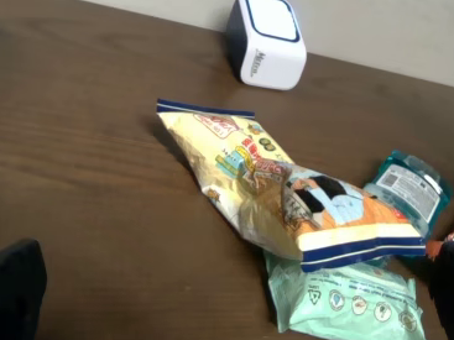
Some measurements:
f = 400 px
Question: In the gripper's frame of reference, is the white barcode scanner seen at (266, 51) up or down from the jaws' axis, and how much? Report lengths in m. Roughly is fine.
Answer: The gripper's vertical error to the white barcode scanner seen at (266, 51), expressed in its own frame, is 0.07 metres down.

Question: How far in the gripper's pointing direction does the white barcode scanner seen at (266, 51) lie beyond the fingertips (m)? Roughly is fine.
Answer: The white barcode scanner seen at (266, 51) is 0.41 metres ahead.

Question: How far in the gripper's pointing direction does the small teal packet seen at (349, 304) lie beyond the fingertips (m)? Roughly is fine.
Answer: The small teal packet seen at (349, 304) is 0.11 metres ahead.

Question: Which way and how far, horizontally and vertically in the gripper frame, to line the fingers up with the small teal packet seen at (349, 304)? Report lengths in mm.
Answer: The in-plane displacement from the gripper axis to the small teal packet seen at (349, 304) amounts to 75 millimetres to the right and 150 millimetres down.

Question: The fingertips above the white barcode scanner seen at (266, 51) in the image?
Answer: No.

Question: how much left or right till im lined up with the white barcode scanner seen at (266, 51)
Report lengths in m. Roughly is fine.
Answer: Roughly 0.04 metres to the right.

